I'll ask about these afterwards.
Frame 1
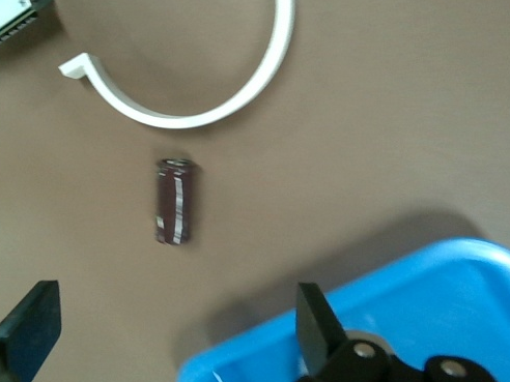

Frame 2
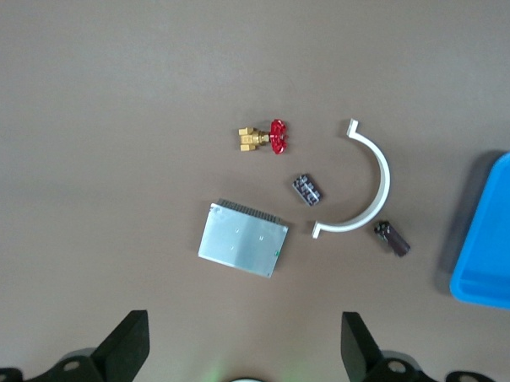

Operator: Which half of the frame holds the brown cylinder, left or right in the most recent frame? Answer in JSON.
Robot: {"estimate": "right"}
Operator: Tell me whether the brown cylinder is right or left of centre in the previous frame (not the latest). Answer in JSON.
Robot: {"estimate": "left"}
